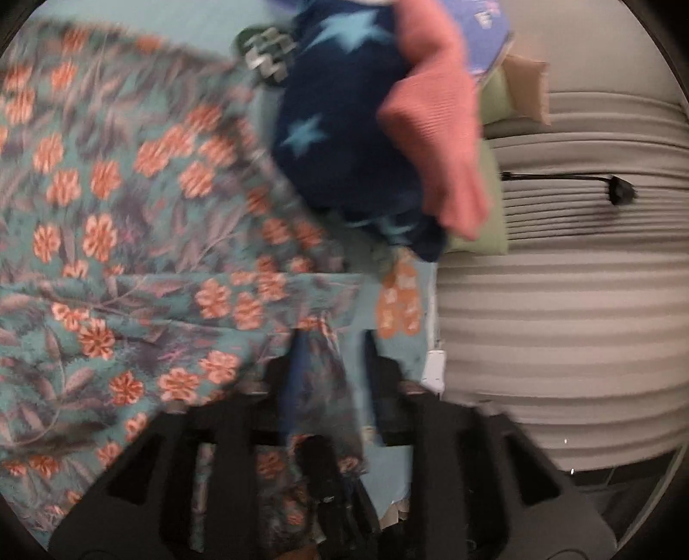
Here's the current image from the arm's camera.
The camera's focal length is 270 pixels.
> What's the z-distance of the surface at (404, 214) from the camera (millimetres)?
Approx. 204 mm.
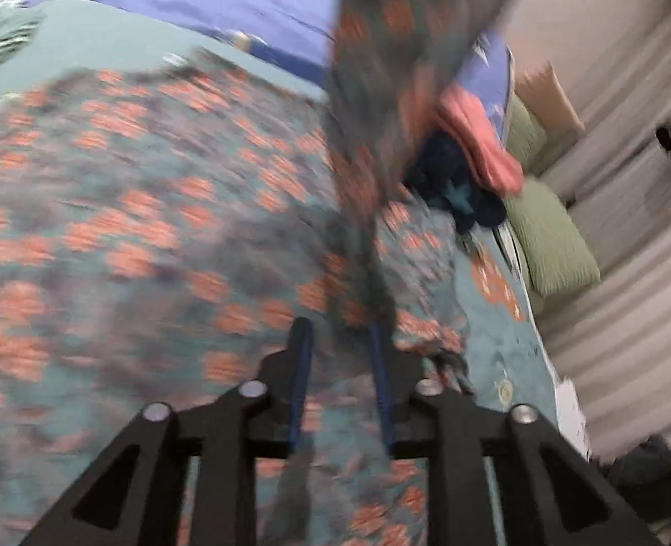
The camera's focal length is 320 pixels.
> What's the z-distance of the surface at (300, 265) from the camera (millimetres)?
Approx. 210 mm.
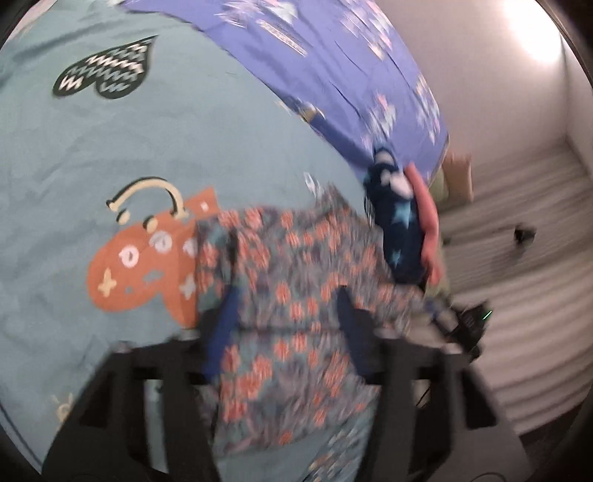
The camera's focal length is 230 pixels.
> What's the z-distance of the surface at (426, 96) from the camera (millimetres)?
Approx. 943 mm.
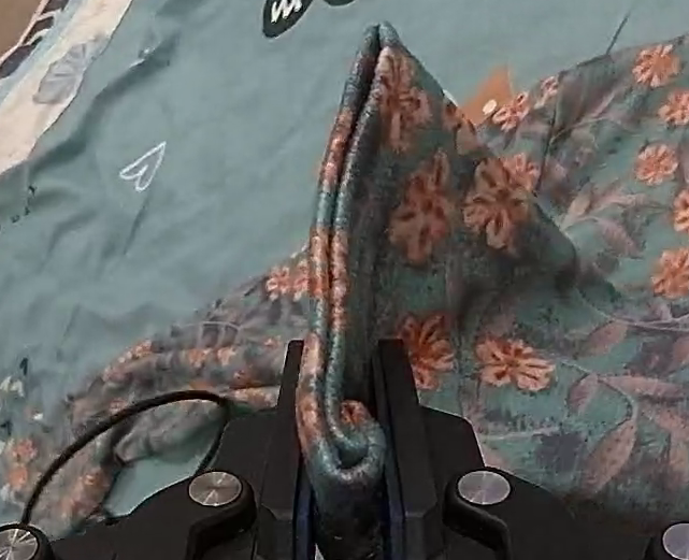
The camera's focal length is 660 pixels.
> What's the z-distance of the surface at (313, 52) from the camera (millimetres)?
Approx. 487 mm.
